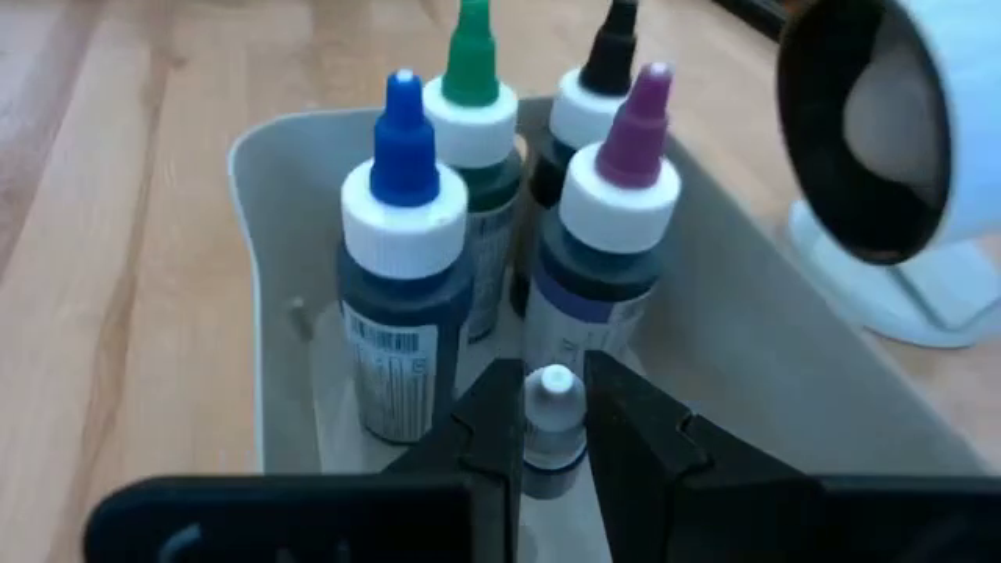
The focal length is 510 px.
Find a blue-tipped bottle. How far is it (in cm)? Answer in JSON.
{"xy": [404, 265], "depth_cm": 10.6}
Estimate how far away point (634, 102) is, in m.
0.10
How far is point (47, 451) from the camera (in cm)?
16.0
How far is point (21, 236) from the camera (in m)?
0.22
